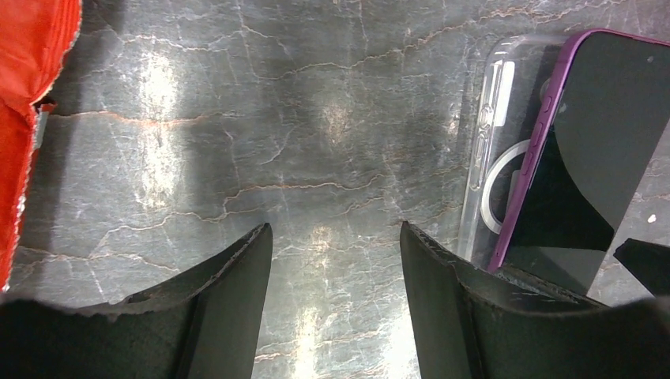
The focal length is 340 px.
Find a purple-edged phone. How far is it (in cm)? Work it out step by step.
Pixel: (604, 118)
Endpoints: (559, 250), (630, 35)
Span in pixels = sqrt((630 - 559)^2 + (250 - 35)^2) = 226 px
Actual span ≈ 11.3 cm
Depth = focal length * actual span / span in pixels = 340 * 11.3 / 226 = 17.0 cm
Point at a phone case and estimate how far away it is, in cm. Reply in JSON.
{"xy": [522, 58], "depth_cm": 16.0}
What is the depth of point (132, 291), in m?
0.146
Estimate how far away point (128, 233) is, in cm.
13.7
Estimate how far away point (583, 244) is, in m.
0.200
